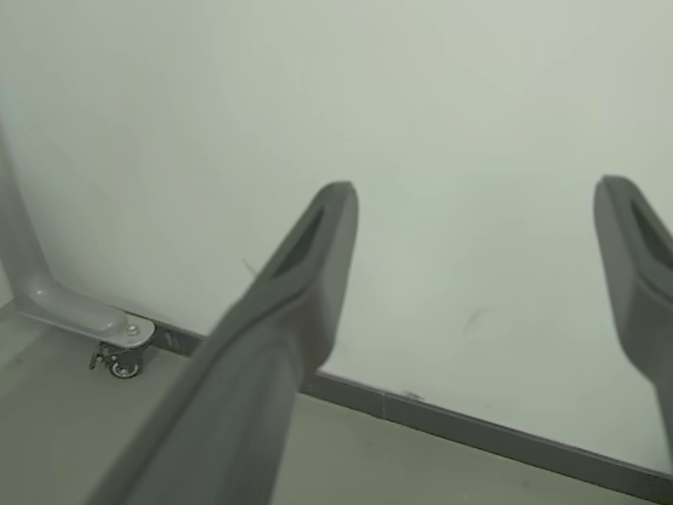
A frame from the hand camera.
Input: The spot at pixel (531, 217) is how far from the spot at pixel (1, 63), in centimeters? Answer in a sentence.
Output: The real-world distance between the spot at pixel (1, 63) and the spot at pixel (531, 217) is approximately 60.7 centimeters.
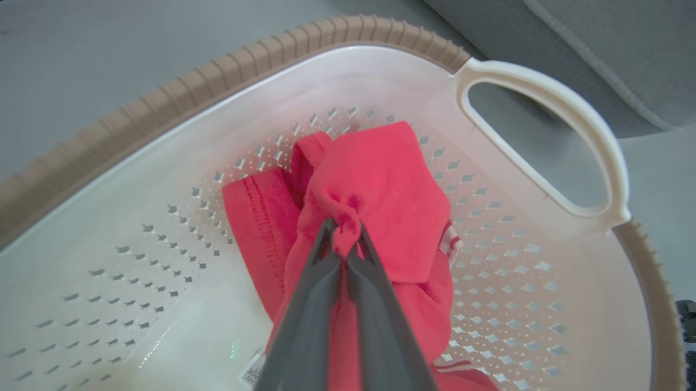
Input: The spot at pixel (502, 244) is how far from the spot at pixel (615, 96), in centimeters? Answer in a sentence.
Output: The real-world distance between the spot at pixel (615, 96) and the spot at pixel (502, 244) is approximately 23.9 centimeters.
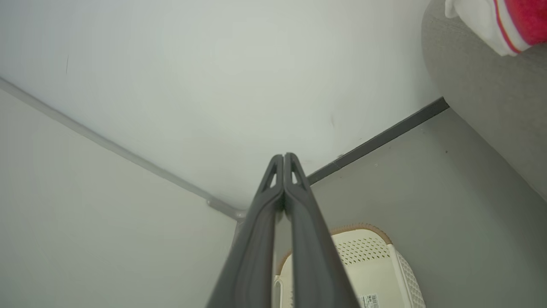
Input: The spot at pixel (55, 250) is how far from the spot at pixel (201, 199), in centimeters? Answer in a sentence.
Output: The real-world distance between the spot at pixel (201, 199) and the spot at pixel (55, 250) is approximately 44.7 centimeters.
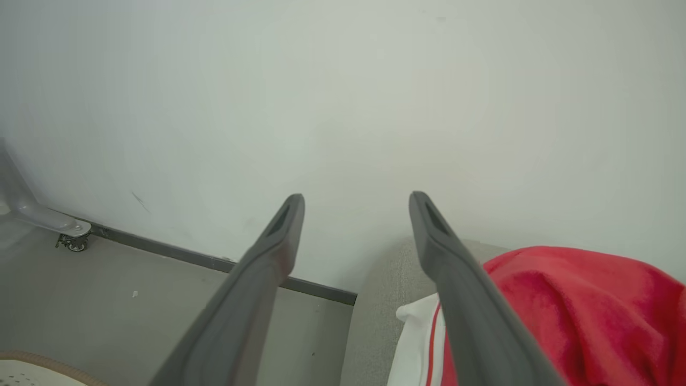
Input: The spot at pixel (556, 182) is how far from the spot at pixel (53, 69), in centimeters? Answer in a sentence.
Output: The real-world distance between the spot at pixel (53, 69) and the spot at pixel (556, 182) is approximately 82.1 centimeters.
